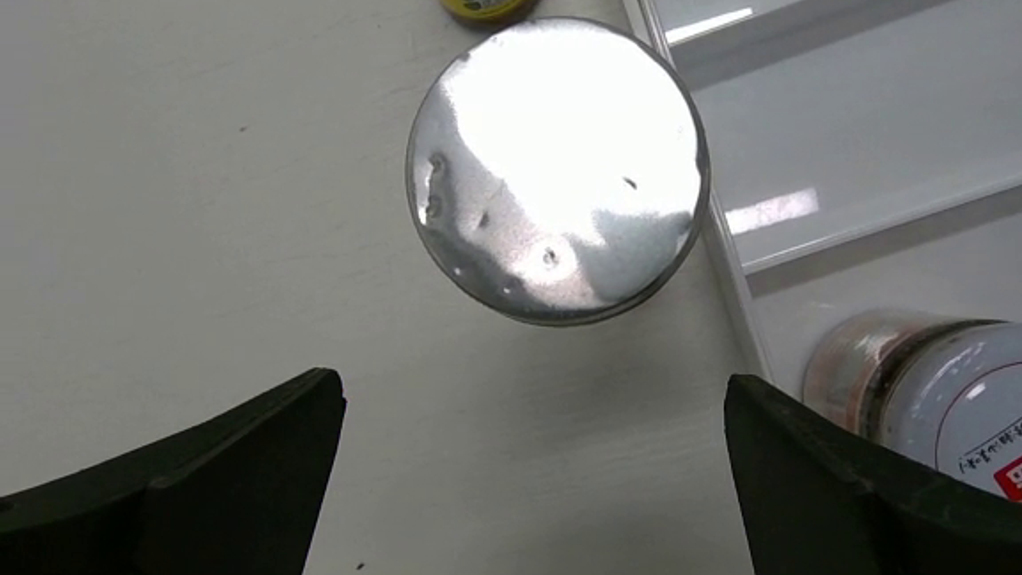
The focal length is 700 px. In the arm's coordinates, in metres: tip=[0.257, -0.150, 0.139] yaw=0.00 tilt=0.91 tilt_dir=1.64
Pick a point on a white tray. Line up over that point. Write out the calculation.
White tray: at (905, 63)
Where the gripper would land: (571, 360)
Offset right in the image ~ 0.124 m
Offset up in the image ~ 0.110 m
Image right, in the arm's axes = (cos(yaw), sin(yaw)) = (cos(0.00), sin(0.00)) = (1.000, 0.000)
Image up, in the arm's axes = (-sin(yaw), cos(yaw)) = (0.000, 1.000)
Move = offset right * image right + offset up * image up = 0.124 * (1.000, 0.000) + 0.110 * (0.000, 1.000) = (0.124, 0.110) m
Target = tip + move = (0.257, -0.150) + (0.124, 0.110) = (0.381, -0.040) m
Distance to move = sqrt(0.124**2 + 0.110**2) = 0.166 m
Lined up before the move (within 0.02 m)? 0.166 >= 0.02, so no
